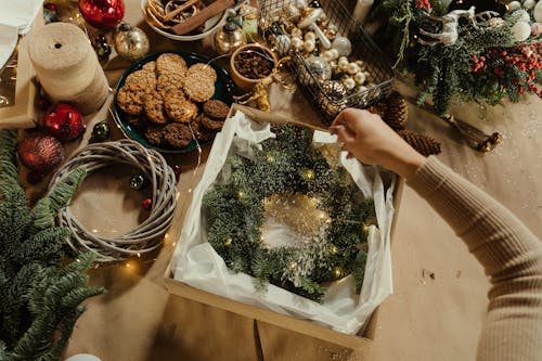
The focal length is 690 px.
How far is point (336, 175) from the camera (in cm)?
122.3
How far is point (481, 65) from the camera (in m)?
1.268
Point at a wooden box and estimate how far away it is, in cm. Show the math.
Location: (271, 314)
Edges: (234, 104), (293, 330)
Size in the image = √((293 − 234)² + (330 − 104)²) = 234 px
Actual size ≈ 37.3 cm
Depth = focal length × actual size / size in the image = 690 × 37.3 / 234 = 110.0 cm
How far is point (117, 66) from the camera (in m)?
1.386
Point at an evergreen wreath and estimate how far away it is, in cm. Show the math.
Location: (287, 181)
Edges: (224, 164), (363, 274)
Size in the image = √((363 − 224)² + (274 − 164)²) = 177 px
Actual size ≈ 30.4 cm
Depth = focal length × actual size / size in the image = 690 × 30.4 / 177 = 118.5 cm
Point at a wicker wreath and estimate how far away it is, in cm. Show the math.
Location: (158, 200)
Edges: (116, 260), (129, 140)
Size in the image = √((129 − 116)² + (260 − 140)²) = 121 px
Actual size ≈ 21.3 cm
Depth = focal length × actual size / size in the image = 690 × 21.3 / 121 = 121.5 cm
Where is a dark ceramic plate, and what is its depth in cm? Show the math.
Location: (190, 60)
Edges: (117, 125), (224, 69)
Size in the image = √((224 − 117)² + (125 − 69)²) = 121 px
Actual size ≈ 23.7 cm
Depth = focal length × actual size / size in the image = 690 × 23.7 / 121 = 135.1 cm
